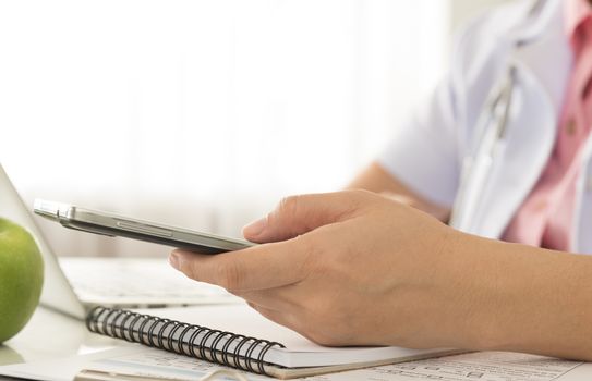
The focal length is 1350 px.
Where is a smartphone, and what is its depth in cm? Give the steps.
Location: (135, 228)
Edges: (33, 208), (253, 245)
Size in pixels = sqrt((253 - 33)**2 + (245 - 208)**2) = 223 px
Real size ~ 11.5 cm
Distance = focal length * real size / size in pixels = 1350 * 11.5 / 223 = 69.6 cm
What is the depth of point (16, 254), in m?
0.761
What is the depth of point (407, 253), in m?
0.722
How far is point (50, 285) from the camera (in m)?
0.844
